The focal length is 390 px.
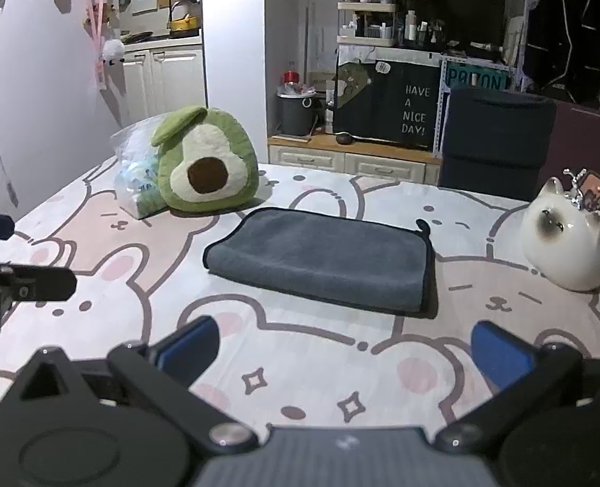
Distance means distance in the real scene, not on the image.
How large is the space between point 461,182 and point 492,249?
825 mm

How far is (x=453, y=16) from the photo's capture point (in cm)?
196.1

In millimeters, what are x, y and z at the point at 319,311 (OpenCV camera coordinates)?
(22, 82, 466)

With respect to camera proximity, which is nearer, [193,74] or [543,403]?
[543,403]

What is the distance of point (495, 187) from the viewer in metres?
1.269

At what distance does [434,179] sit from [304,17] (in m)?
1.388

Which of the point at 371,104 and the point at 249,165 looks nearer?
the point at 249,165

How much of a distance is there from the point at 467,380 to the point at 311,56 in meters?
2.540

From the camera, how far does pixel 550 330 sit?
405 millimetres

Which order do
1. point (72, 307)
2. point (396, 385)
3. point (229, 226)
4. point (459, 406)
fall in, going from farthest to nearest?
1. point (229, 226)
2. point (72, 307)
3. point (396, 385)
4. point (459, 406)

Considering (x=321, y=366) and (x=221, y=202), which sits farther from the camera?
(x=221, y=202)

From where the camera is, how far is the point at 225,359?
1.346 feet

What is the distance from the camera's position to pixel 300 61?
2.481 meters

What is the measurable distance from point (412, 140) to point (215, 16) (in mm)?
1430

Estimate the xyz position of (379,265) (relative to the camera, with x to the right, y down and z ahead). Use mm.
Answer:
(106, 29, 516)

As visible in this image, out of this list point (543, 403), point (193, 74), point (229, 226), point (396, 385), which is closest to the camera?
point (543, 403)

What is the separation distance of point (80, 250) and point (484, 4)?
2435mm

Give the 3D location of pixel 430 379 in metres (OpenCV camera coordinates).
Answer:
(0.133, 0.143, 0.373)

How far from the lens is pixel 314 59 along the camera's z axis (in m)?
2.474

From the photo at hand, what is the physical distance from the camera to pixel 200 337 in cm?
12.0

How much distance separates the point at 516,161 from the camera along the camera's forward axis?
1191 mm

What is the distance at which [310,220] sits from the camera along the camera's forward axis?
2.047 ft

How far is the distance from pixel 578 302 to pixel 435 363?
0.250 metres
